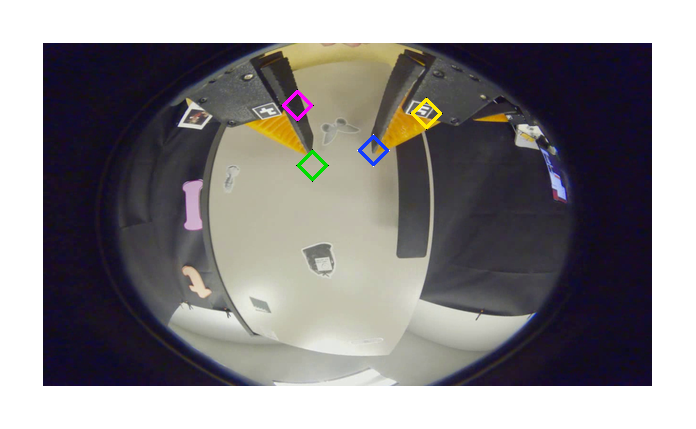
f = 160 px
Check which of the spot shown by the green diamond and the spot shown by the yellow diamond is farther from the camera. the spot shown by the green diamond
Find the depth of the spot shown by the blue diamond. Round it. about 14cm
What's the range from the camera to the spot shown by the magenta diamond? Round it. about 8cm
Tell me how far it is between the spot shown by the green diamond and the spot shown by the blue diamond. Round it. about 8cm
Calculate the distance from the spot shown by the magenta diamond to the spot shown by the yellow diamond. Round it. about 8cm
